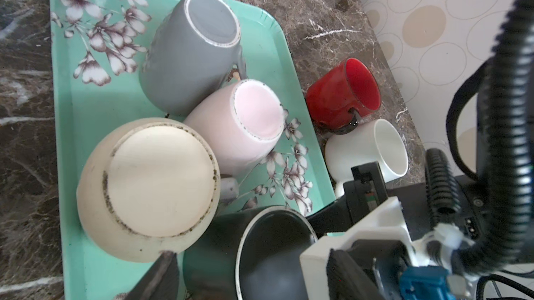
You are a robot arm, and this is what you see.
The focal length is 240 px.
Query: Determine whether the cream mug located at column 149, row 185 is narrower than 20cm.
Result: Yes
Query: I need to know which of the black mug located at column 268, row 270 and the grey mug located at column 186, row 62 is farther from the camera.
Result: It's the grey mug.
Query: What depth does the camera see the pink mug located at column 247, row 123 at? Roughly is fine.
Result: Close to 18cm.
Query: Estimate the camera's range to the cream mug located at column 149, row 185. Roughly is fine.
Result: Looks like 14cm.
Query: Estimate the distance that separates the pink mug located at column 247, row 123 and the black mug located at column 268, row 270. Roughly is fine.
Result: They're about 10cm apart.
